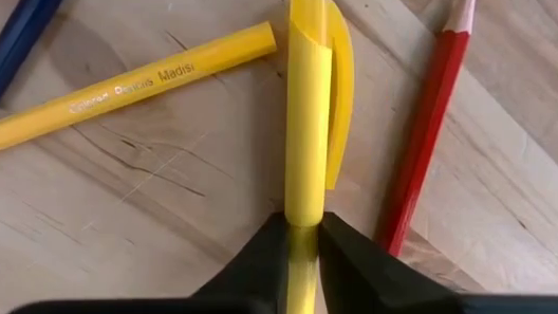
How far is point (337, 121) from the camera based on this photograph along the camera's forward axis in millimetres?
97

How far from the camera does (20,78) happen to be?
90 millimetres

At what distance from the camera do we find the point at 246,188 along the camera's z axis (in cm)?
10.4

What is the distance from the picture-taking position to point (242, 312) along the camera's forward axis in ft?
0.111

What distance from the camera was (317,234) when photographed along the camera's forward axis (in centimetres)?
10.2

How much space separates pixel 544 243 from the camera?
0.116 meters

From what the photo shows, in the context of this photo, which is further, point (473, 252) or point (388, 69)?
point (473, 252)

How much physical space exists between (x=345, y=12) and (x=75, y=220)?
0.326ft

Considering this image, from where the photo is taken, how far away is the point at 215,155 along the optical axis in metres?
0.100

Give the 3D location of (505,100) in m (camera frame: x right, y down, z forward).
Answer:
(0.065, -0.016, 0.099)

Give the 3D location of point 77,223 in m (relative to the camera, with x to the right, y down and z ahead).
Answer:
(-0.063, 0.021, 0.104)

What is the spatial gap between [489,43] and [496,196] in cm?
4.7

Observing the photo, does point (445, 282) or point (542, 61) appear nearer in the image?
point (542, 61)

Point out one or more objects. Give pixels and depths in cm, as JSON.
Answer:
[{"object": "yellow pen", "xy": [308, 115], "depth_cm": 8.9}, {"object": "red pencil", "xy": [431, 137], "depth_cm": 9.9}]

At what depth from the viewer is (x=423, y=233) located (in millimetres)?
112

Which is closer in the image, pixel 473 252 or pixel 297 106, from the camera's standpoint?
pixel 297 106

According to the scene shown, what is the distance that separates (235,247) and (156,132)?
0.044m
